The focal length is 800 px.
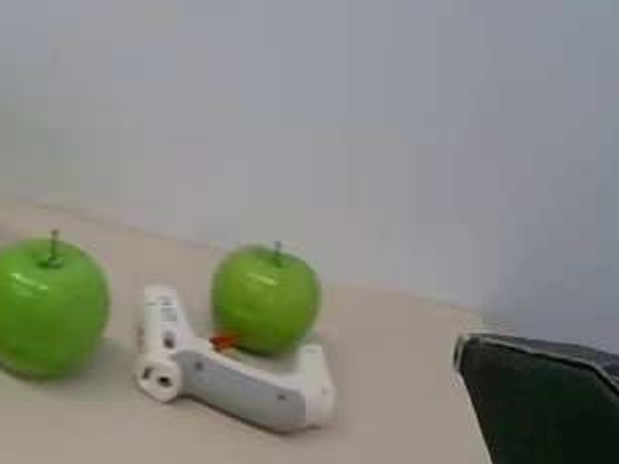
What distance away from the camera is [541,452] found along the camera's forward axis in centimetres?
8.9

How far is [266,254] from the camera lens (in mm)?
534

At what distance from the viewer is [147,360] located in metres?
0.43

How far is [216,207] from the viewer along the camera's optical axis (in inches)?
25.17

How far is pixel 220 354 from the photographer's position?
462 mm

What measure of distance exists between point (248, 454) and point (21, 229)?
258mm

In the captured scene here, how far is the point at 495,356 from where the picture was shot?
0.330ft

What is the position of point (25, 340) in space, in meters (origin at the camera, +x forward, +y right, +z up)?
(0.391, -0.146, -0.055)

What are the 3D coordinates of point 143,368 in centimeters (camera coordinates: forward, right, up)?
(43.6, -9.3, -7.7)

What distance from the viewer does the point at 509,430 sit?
9.7 cm

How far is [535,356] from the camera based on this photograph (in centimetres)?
9.2

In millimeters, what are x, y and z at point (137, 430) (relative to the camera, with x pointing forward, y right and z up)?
(407, -90, -105)

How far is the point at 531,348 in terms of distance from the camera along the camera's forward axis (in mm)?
94
